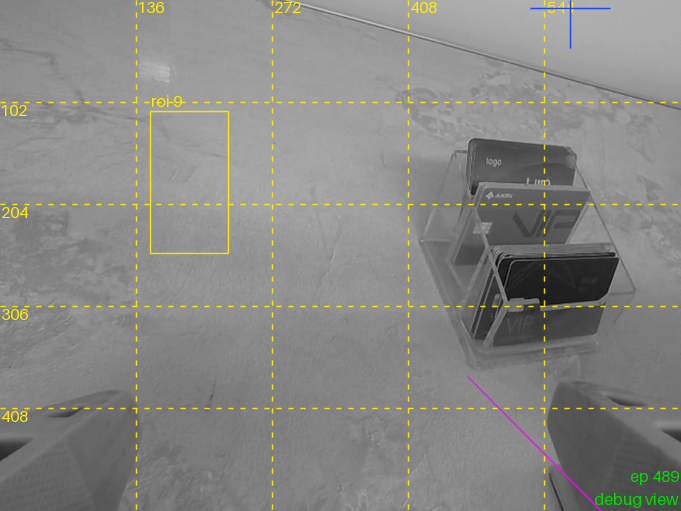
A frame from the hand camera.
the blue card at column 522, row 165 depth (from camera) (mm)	267
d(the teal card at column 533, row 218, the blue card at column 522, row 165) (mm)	36
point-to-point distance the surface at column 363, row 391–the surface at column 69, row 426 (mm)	161
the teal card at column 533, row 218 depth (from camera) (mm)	262
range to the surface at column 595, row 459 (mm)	79
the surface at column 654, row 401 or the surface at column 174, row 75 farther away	surface at column 174, row 75
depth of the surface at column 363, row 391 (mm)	217
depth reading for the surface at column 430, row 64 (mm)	467
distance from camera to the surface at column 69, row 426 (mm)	74
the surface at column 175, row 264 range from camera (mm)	232
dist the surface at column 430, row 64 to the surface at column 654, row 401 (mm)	459
